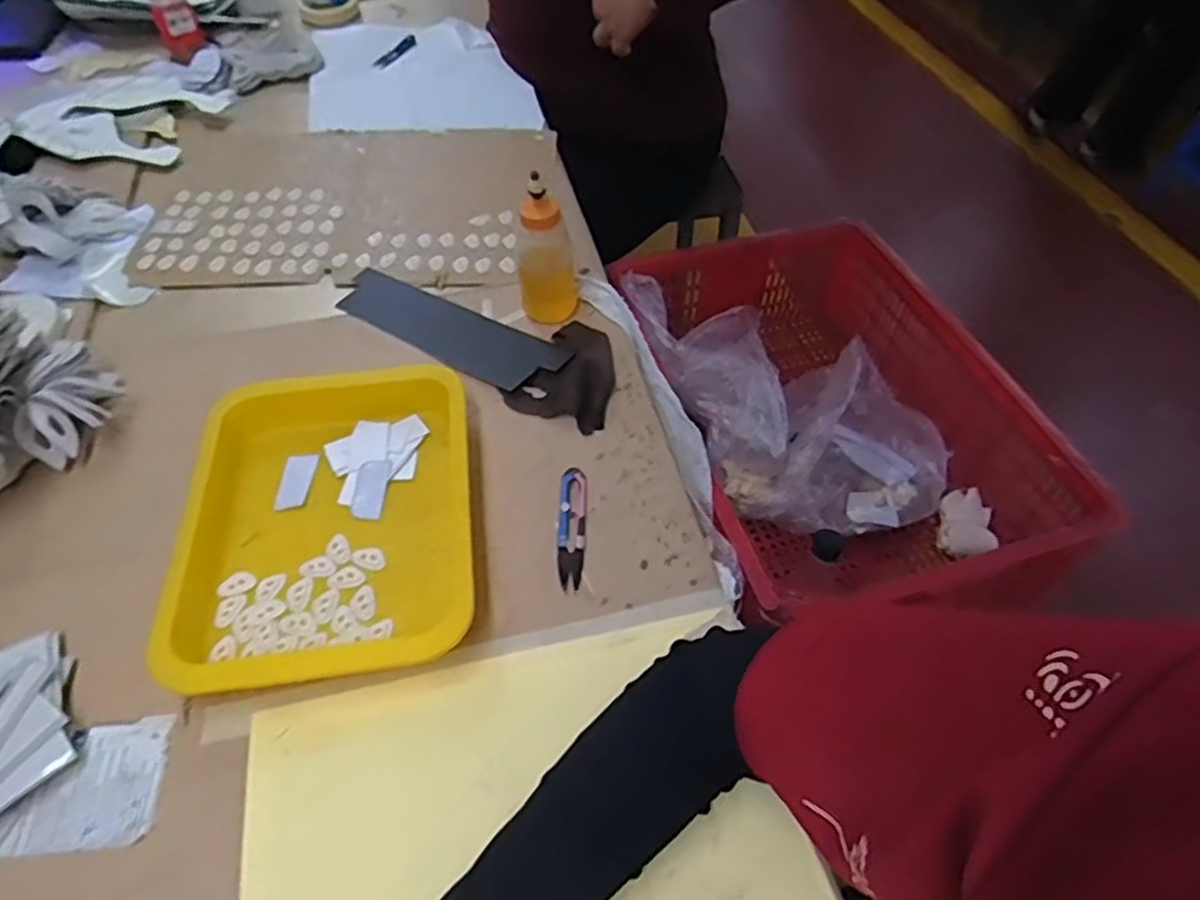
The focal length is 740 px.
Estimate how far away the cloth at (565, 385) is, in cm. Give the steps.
Opposite edges: (502, 392), (603, 427)
True size ≈ 9.4 cm
Size in the image = sqrt((603 - 502)^2 + (427 - 392)^2) = 107 px
Distance from the camera = focal length * true size / size in the image = 740 * 9.4 / 107 = 65.0 cm
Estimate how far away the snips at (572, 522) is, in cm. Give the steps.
Opposite edges: (572, 467), (568, 590)
True size ≈ 9.2 cm
Size in the image = sqrt((572 - 568)^2 + (590 - 467)^2) = 123 px
Distance from the camera = focal length * true size / size in the image = 740 * 9.2 / 123 = 55.3 cm
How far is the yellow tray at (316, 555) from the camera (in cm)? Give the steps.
Opposite edges: (310, 376), (310, 681)
True size ≈ 22.2 cm
Size in the image = 681 - 376 = 305 px
Distance from the camera = focal length * true size / size in the image = 740 * 22.2 / 305 = 53.9 cm
